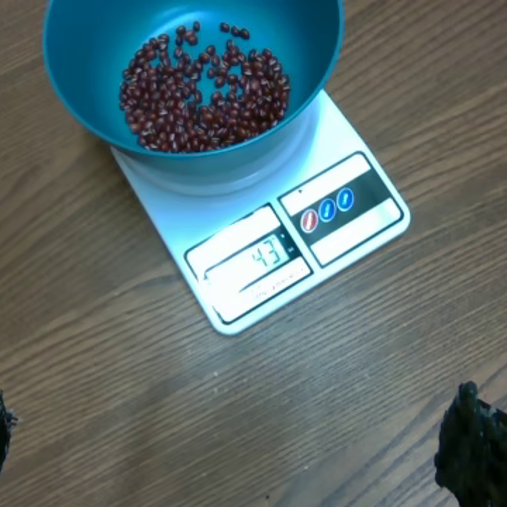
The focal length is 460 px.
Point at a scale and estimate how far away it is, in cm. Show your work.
Location: (268, 226)
Opposite edges: (167, 246), (358, 135)
Size in the image = √((358 - 167)² + (246 - 135)²) = 221 px
Actual size ≈ 15.2 cm
Distance from the camera = focal length · actual size / size in the image = 460 · 15.2 / 221 = 31.6 cm
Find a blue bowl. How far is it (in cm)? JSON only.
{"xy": [96, 30], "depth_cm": 29.1}
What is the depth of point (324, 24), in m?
0.266
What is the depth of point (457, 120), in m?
0.339
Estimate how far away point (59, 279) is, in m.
0.327
